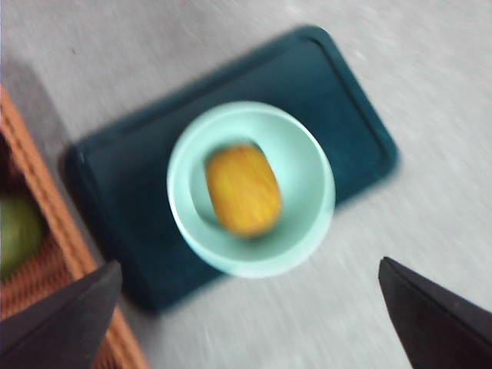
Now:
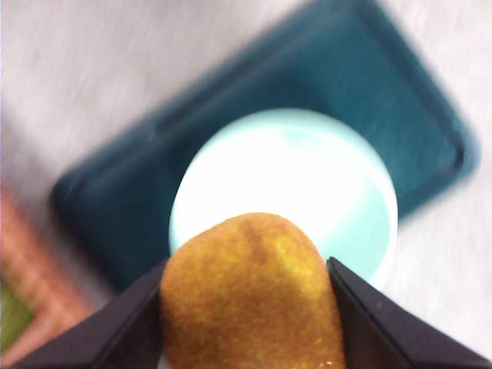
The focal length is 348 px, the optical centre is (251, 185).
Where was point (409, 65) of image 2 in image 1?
[350, 88]
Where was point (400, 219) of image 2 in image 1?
[339, 199]
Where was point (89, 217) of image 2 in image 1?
[97, 175]
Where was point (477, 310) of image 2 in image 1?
hidden
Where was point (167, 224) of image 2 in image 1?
[158, 186]
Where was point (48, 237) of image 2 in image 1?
[61, 187]
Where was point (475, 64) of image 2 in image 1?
[398, 93]
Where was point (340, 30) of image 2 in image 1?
[303, 59]
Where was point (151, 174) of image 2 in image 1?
[151, 146]
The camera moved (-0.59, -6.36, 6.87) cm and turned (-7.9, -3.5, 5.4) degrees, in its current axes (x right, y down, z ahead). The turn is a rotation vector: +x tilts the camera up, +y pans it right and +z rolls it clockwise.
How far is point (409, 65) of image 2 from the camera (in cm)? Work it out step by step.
Match in image 1: (350, 88)
Lens distortion: small
Without the rotation = (350, 88) rotated by (7.9, 3.5, -5.4) degrees = (367, 21)
Disparity in y = 21 - 65 = -44 px
Pixels from centre = 21 - 185 = -164 px
Depth = (focal length * move down - pixels from centre * move ahead) / disparity = (348 * (-6.36) - (-164) * 6.87) / (-44) = (-2213.28 - (-1126.68)) / (-44) = -1086.6 / (-44) = 24.7 cm
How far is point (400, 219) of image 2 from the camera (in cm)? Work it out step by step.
Match in image 1: (339, 199)
Lens distortion: small
Without the rotation = (339, 199) rotated by (7.9, 3.5, -5.4) degrees = (361, 141)
Disparity in y = 141 - 219 = -78 px
Pixels from centre = 141 - 185 = -44 px
Depth = (focal length * move down - pixels from centre * move ahead) / disparity = (348 * (-6.36) - (-44) * 6.87) / (-78) = (-2213.28 - (-302.28)) / (-78) = -1911 / (-78) = 24.5 cm
